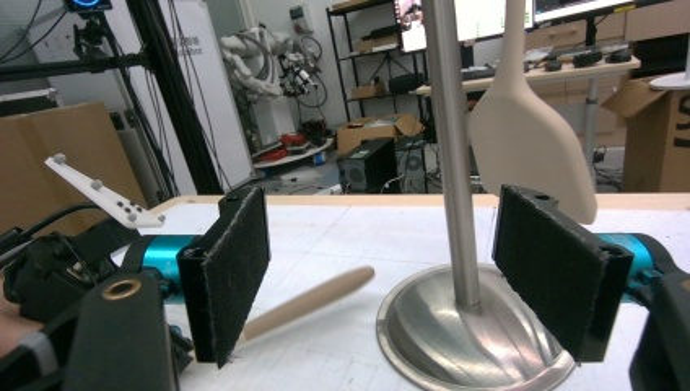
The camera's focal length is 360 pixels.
Input: How far back from the lens is the steel pole @ 448,147 in feet? Leave out the unit.
Output: 0.7
Input: whats closer to the camera the spot at 671,160 or the spot at 139,147
Output: spot at 671,160
Input: How far does the camera sit from the spot at 230,83 in feet? Leave out the unit.
Output: 8.9
Input: Is distance camera to the spot at 655,113 smaller than 8 ft? Write 1 for yes and 0 for no.
Output: 1
Input: Guess how far the spot at 353,341 is from the lens. (in feet) Leave out the unit.
Output: 0.9
